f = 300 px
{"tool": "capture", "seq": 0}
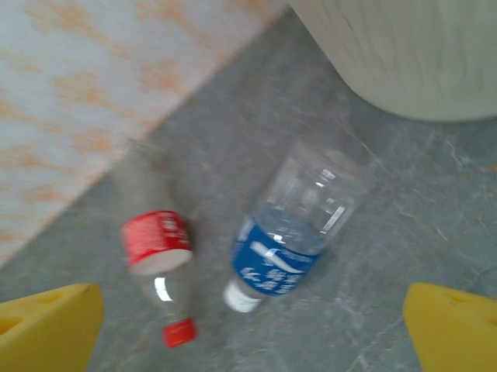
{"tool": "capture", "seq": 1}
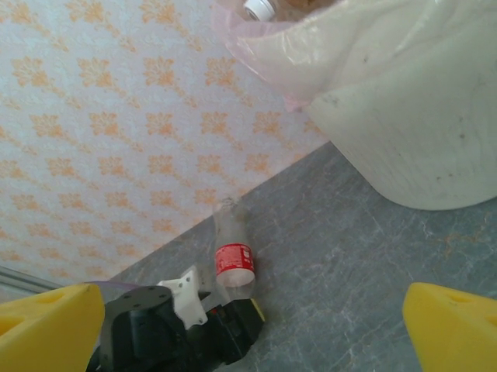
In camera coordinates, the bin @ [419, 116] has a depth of 24.2 cm.
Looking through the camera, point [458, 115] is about 24.0 cm away.
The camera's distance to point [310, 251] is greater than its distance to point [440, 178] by 14.9 cm.
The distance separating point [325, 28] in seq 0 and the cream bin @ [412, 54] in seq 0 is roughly 5.2 cm.
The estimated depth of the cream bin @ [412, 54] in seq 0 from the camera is 15.3 cm.
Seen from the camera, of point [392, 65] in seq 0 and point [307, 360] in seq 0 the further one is point [307, 360] in seq 0.
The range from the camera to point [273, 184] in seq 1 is 59.7 cm.
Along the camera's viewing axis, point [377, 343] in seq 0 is 22.8 cm out.
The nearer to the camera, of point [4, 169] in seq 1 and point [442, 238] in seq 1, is point [442, 238] in seq 1.
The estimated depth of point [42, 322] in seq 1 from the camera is 6.8 cm.
